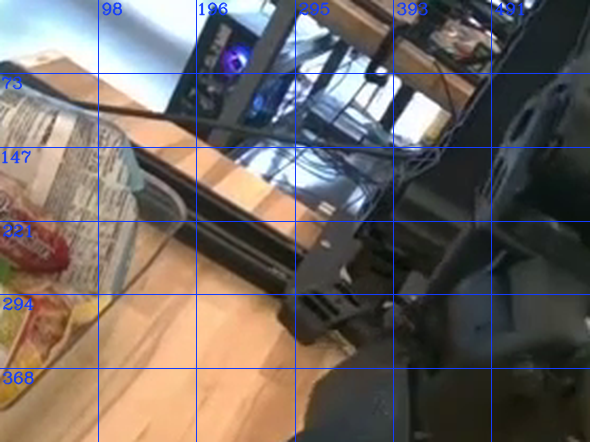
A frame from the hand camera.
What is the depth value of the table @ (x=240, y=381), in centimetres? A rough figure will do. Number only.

52

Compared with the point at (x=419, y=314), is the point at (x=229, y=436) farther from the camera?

yep

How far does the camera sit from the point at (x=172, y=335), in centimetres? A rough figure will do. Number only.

53

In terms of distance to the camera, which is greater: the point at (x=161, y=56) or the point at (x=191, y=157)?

point at (x=161, y=56)

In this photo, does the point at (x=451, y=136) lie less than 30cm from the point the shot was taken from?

nope

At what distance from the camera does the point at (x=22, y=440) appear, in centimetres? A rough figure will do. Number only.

41

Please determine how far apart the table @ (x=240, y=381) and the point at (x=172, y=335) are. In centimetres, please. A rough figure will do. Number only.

6

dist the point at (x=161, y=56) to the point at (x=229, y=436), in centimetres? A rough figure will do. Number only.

302

